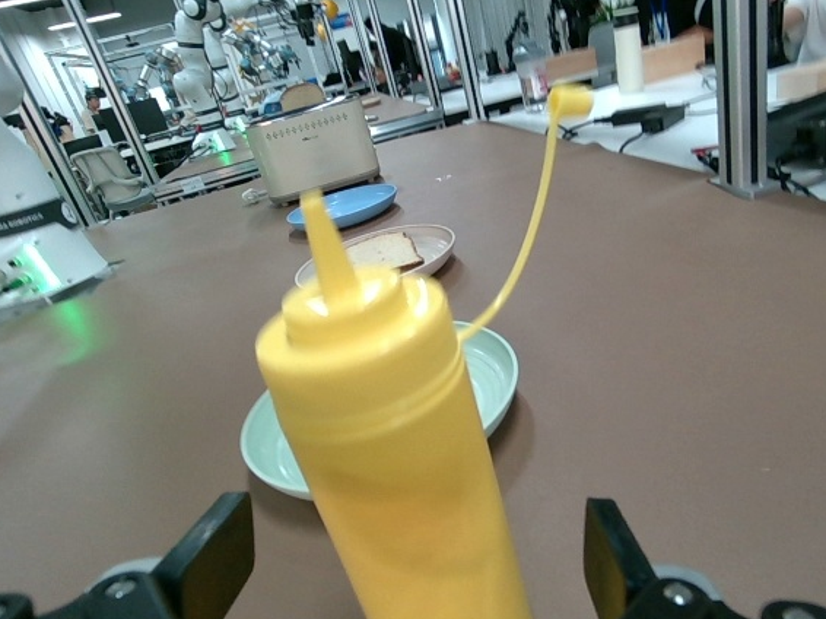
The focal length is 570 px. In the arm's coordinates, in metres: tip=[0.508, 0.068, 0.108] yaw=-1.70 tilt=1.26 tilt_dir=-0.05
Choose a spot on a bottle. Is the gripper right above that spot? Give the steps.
Bottle: pixel (362, 361)
Going straight down, the gripper lands at: (424, 510)
Gap right in the picture ≈ -0.003 m
Gap up in the picture ≈ 0.004 m
Picture right, in the arm's axes = (cos(yaw), sin(yaw)) = (cos(-1.70), sin(-1.70)) = (-0.129, -0.992)
Picture up, in the arm's axes = (-sin(yaw), cos(yaw)) = (0.992, -0.129)
Move = gap right × picture right + gap up × picture up = -0.003 × (-0.129, -0.992) + 0.004 × (0.992, -0.129) = (0.004, 0.002) m
Goal = tip + move = (0.508, 0.068) + (0.004, 0.002) = (0.512, 0.070) m
Length of the move = √(0.004² + 0.002²) = 0.004 m
Lined up (within 0.02 m)? 0.004 < 0.02, so yes
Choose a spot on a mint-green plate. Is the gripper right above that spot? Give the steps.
Mint-green plate: pixel (489, 354)
Going straight down, the gripper lands at: (424, 510)
Gap right in the picture ≈ 0.012 m
Gap up in the picture ≈ 0.253 m
Picture right, in the arm's axes = (cos(yaw), sin(yaw)) = (cos(-1.70), sin(-1.70)) = (-0.129, -0.992)
Picture up, in the arm's axes = (-sin(yaw), cos(yaw)) = (0.992, -0.129)
Move = gap right × picture right + gap up × picture up = 0.012 × (-0.129, -0.992) + 0.253 × (0.992, -0.129) = (0.249, -0.045) m
Goal = tip + move = (0.508, 0.068) + (0.249, -0.045) = (0.757, 0.023) m
Length of the move = √(0.249² + (-0.045)²) = 0.253 m
Lined up (within 0.02 m)? 0.253 ≥ 0.02, so no
